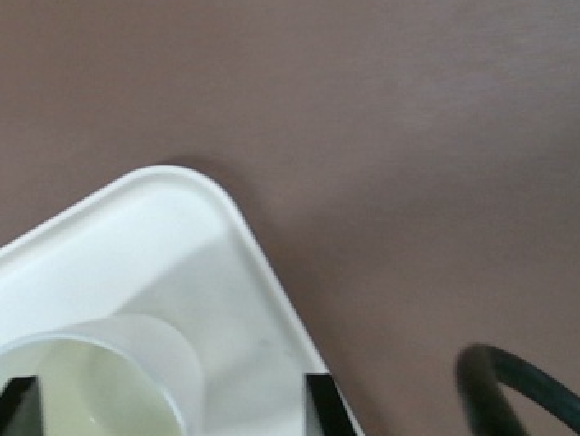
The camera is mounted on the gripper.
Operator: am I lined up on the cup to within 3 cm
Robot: no
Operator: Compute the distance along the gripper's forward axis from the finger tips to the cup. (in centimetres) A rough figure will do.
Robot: 9 cm
